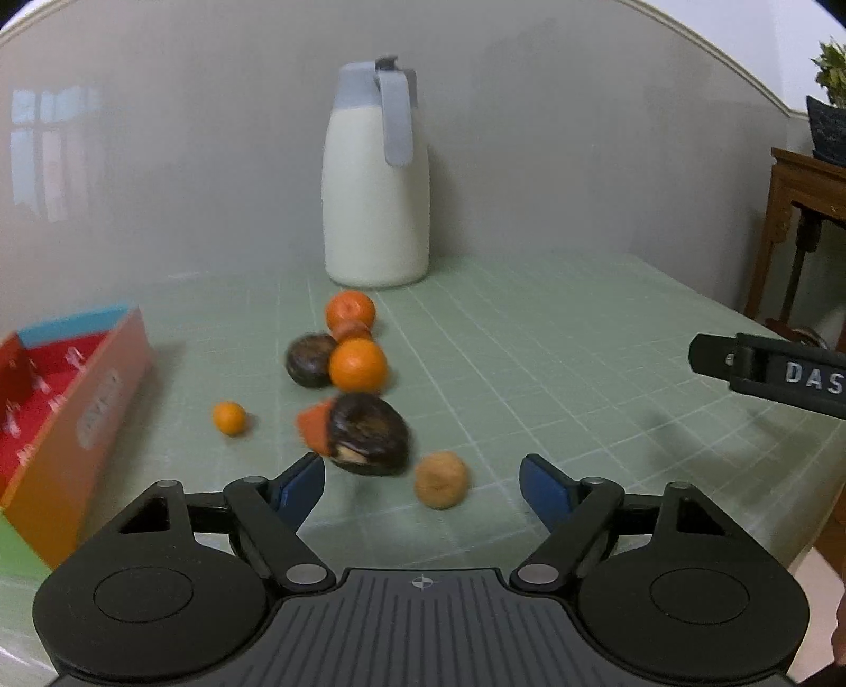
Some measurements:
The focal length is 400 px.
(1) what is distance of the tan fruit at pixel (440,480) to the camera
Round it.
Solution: 0.17 m
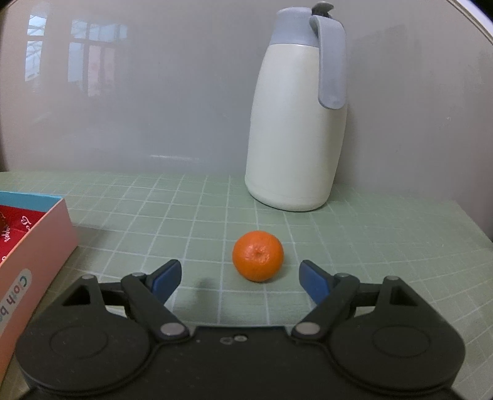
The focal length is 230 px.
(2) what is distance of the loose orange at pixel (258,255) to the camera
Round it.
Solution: 0.17 m
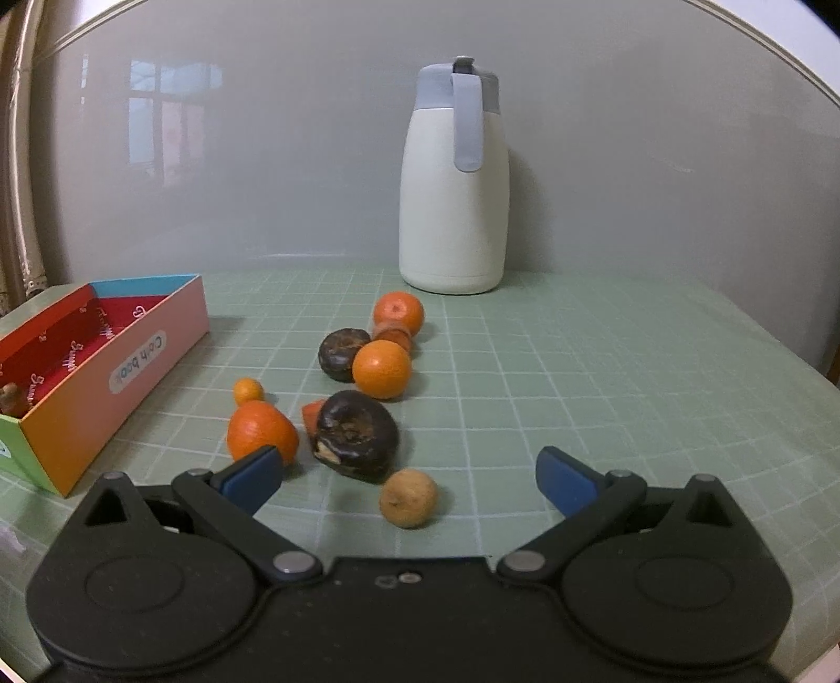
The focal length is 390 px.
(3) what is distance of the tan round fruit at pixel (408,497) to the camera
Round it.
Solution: 0.15 m
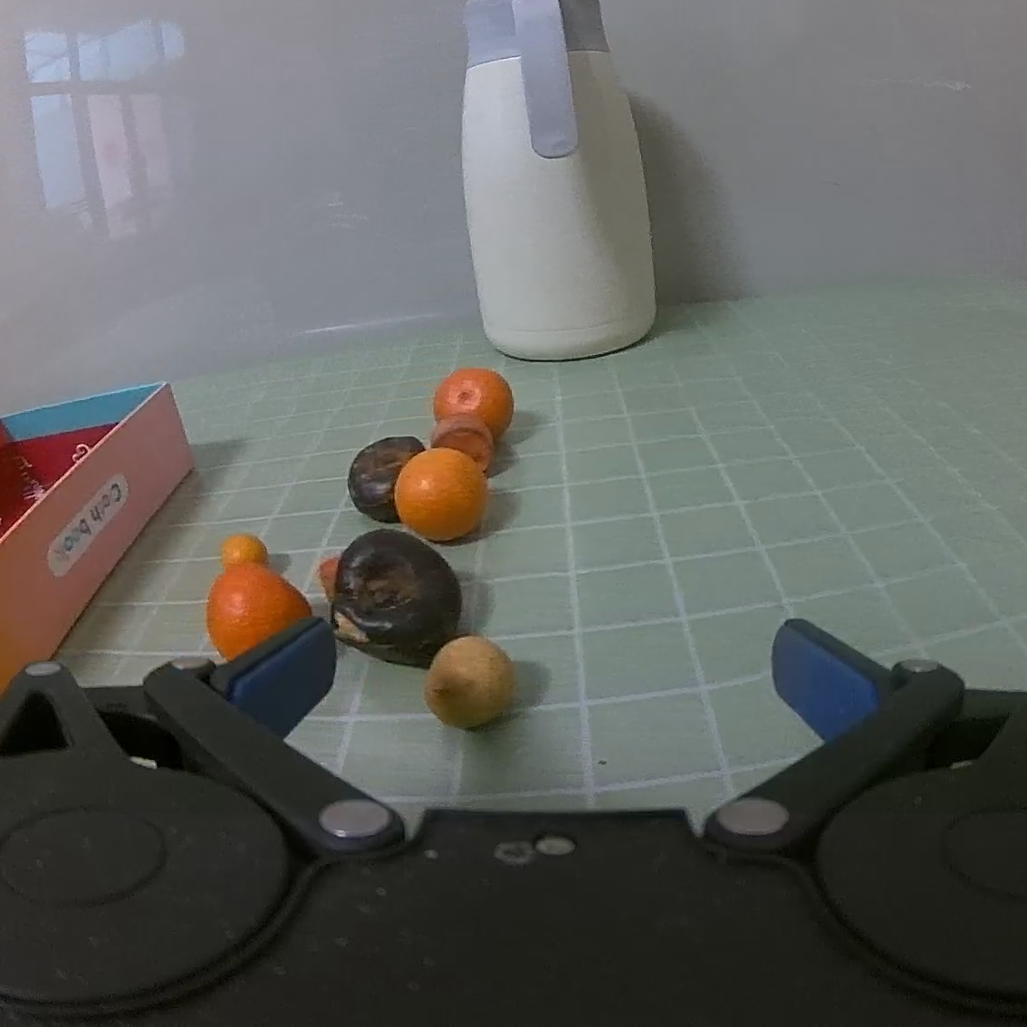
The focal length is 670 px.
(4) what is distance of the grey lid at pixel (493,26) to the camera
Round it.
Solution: 0.35 m
